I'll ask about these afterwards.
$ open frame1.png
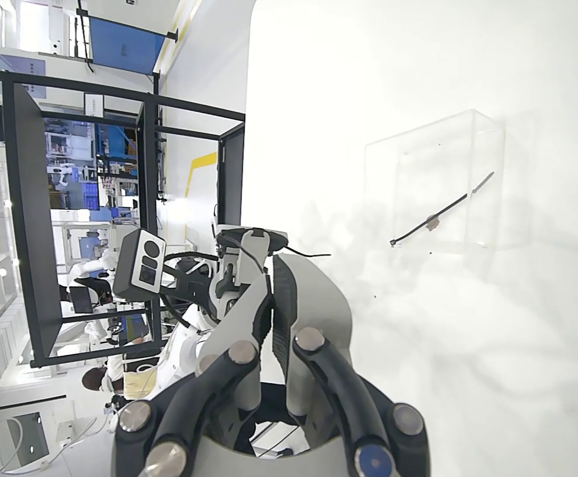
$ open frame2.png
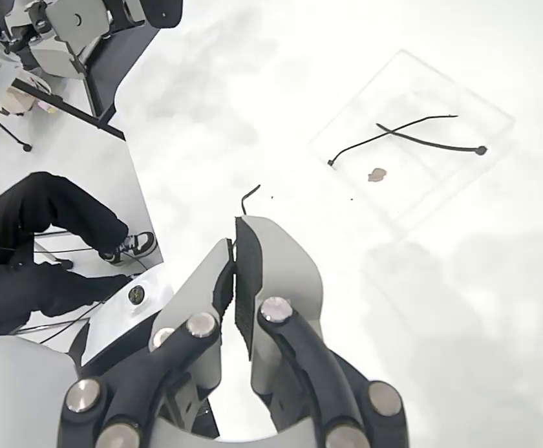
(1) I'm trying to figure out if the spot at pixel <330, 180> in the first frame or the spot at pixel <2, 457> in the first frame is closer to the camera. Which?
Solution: The spot at pixel <330, 180> in the first frame is the nearer one.
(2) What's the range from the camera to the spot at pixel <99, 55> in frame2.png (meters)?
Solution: Somewhere near 1.016 m.
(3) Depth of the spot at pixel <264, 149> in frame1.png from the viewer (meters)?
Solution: Maybe 0.517 m.
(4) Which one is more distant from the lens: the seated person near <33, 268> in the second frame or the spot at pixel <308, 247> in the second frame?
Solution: My answer is the seated person near <33, 268> in the second frame.
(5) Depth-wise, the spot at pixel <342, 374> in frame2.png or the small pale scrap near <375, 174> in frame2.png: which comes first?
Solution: The spot at pixel <342, 374> in frame2.png, by the look of it.
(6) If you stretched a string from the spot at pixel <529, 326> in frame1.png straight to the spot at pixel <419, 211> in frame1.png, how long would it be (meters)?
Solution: About 0.123 m, straight-line.
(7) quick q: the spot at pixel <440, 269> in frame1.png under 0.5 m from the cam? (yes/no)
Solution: Yes.
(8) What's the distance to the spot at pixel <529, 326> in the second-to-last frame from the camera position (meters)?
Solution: Its depth is about 0.186 m.
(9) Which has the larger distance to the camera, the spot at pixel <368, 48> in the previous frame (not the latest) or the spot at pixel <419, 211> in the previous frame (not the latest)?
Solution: The spot at pixel <368, 48> in the previous frame (not the latest) lies farther out.
